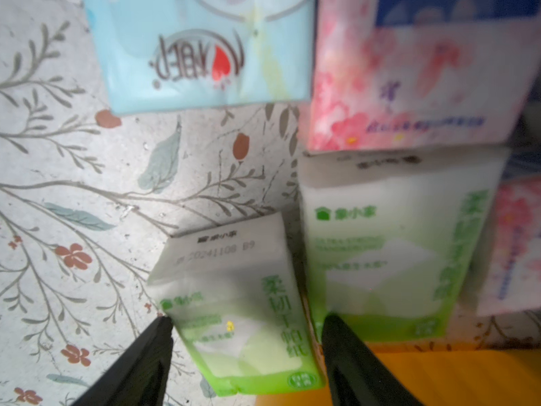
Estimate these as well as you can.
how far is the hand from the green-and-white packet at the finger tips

0.6 inches

